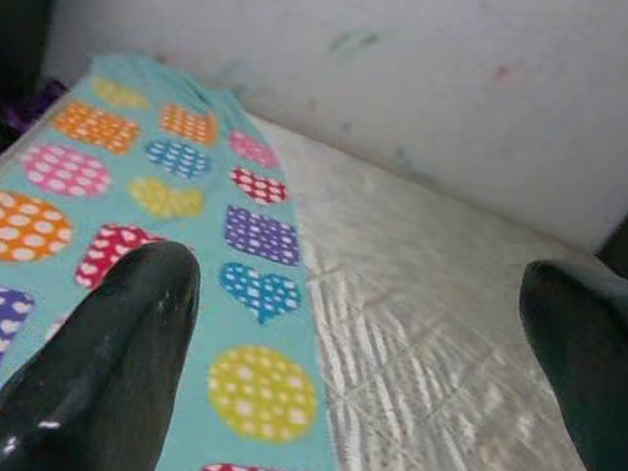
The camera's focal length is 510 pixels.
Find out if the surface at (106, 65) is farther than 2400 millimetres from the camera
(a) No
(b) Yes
a
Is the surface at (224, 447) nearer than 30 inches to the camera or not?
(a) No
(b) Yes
b
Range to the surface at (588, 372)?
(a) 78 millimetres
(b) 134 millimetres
a
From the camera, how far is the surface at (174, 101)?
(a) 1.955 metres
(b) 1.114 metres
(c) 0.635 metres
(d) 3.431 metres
b
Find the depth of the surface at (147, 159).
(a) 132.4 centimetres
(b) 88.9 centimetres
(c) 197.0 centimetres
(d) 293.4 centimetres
b
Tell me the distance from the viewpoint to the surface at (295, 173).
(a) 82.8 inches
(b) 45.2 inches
b
